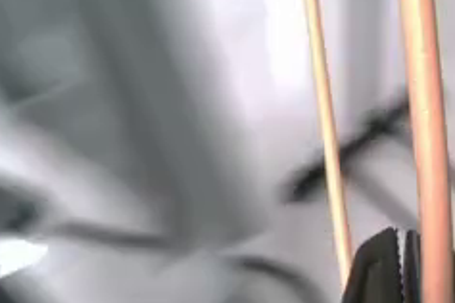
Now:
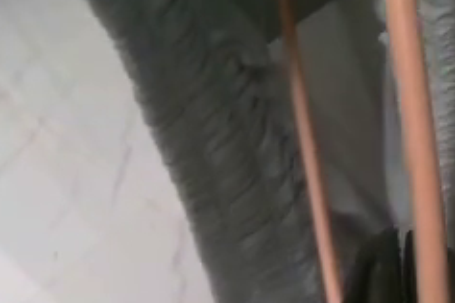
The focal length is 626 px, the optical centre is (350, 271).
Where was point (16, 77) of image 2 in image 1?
out of view
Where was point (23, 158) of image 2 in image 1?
out of view
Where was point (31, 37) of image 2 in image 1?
out of view
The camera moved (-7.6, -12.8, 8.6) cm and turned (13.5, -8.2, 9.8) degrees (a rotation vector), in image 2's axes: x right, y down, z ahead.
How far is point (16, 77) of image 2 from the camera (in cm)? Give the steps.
Same point in image 1: out of view, so can't triangulate
Depth by eye ≈ 221.4 cm
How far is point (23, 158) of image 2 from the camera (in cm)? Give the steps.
Same point in image 1: out of view, so can't triangulate
Depth by eye ≈ 192.3 cm
